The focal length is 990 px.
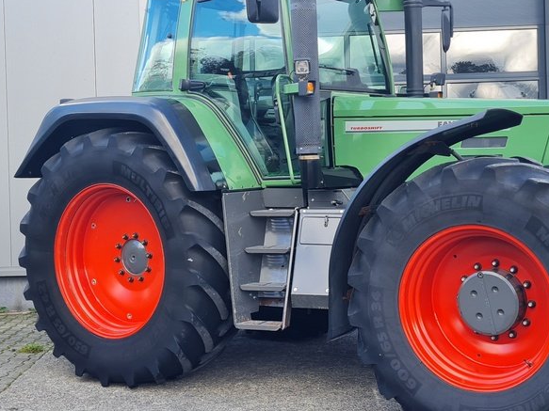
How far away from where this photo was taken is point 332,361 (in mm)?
6318

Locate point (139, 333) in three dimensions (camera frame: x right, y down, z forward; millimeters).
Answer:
(-774, 736, 5688)

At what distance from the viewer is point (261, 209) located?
19.0ft

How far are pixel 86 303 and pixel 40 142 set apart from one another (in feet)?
3.46

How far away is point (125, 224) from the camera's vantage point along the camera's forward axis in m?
6.05

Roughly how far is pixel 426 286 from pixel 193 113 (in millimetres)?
1864

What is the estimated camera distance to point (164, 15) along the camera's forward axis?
6.30m

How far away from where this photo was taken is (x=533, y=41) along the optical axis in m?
9.08

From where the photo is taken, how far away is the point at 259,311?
585cm

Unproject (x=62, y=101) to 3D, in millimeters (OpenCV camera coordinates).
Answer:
(-1347, -665, 6291)

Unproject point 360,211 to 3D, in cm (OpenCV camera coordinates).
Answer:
(42, 3, 486)

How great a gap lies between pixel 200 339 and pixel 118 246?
0.92 meters

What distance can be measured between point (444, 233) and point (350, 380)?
159 cm

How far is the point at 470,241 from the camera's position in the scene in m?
4.55

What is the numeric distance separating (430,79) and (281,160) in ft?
5.00

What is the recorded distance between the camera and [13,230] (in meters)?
8.98

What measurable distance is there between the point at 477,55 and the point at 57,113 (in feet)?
14.7

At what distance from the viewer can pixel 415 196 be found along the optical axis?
14.9 ft
